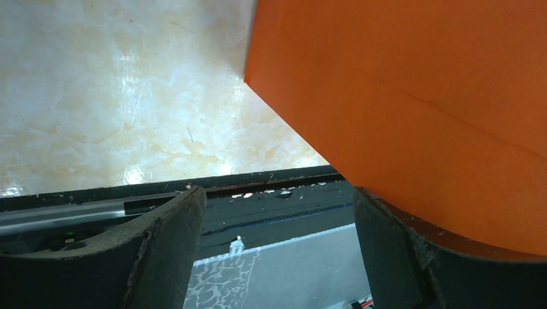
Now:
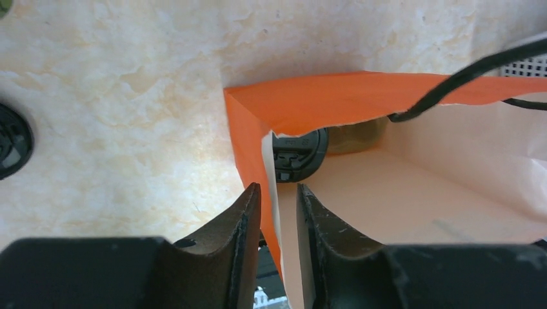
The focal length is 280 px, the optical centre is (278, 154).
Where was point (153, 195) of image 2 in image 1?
[131, 107]
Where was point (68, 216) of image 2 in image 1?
out of view
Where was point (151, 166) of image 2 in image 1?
[138, 60]
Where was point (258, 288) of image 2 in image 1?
[237, 238]
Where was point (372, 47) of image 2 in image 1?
out of view
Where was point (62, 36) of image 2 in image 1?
out of view
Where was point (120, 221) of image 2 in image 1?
[70, 139]
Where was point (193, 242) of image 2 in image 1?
on the gripper
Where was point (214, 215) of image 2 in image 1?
[210, 148]
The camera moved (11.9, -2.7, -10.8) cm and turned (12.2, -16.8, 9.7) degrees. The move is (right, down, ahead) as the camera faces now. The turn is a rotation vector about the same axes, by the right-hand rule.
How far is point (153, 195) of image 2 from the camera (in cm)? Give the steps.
Match in image 1: (131, 107)
Lens distortion: small
Without the rotation = (131, 107) rotated by (-12.2, 16.8, -9.7) degrees = (224, 185)
Disparity in x = 224 - 153 = 71 px
Pixels from centre = 224 - 278 = -54 px
Depth = (focal length × move right - pixels from centre × move ahead) / disparity = (280 × 11.9 - (-54) × (-10.8)) / 71 = (3332 - 583.2) / 71 = 2748.8 / 71 = 38.7 cm
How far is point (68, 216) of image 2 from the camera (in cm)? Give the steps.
Match in image 1: out of view, so can't triangulate
Depth by eye ≈ 36.3 cm
